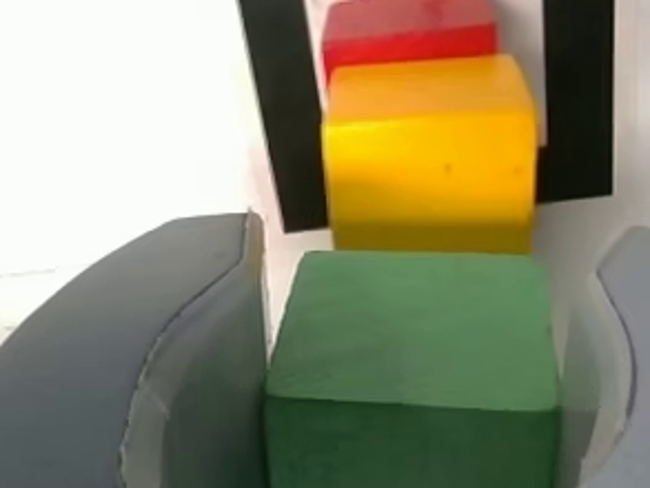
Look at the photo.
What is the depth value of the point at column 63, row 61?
I'd say 25 cm.
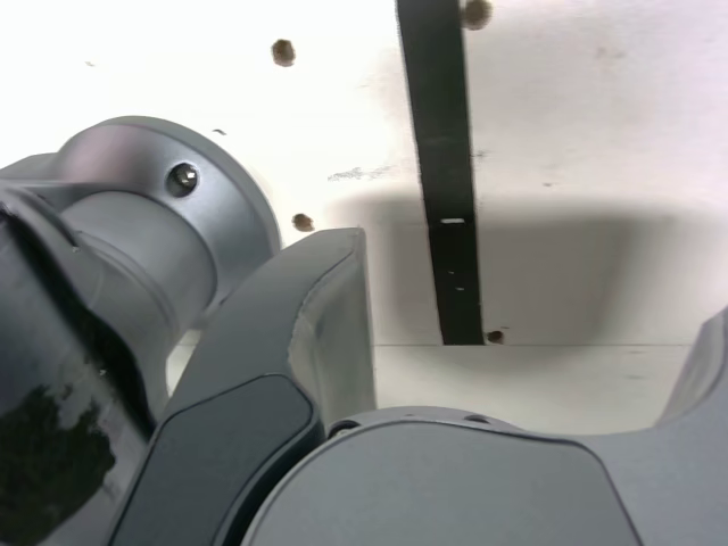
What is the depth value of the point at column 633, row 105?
I'd say 14 cm.
